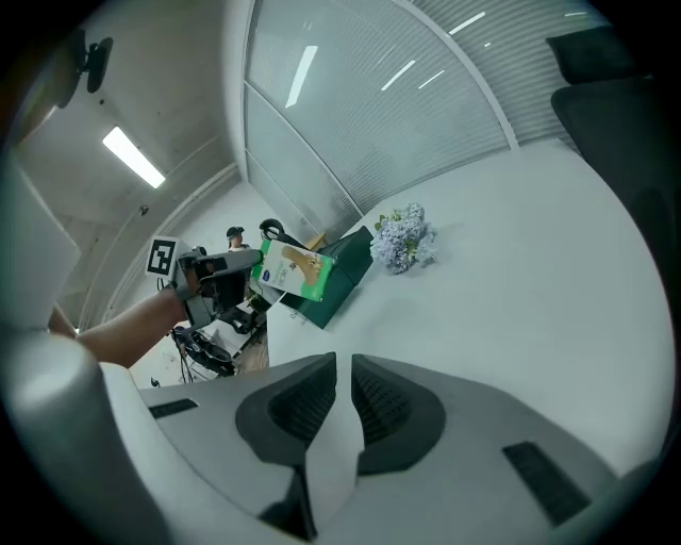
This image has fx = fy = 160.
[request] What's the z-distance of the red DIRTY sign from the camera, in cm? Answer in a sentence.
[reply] I can't find the red DIRTY sign in this picture.
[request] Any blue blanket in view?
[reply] No.
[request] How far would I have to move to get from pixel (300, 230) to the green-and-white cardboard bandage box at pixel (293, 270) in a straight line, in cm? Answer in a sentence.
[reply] I'd say 297.4cm.
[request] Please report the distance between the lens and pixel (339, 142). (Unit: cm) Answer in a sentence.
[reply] The camera is 92.6cm from pixel (339, 142).
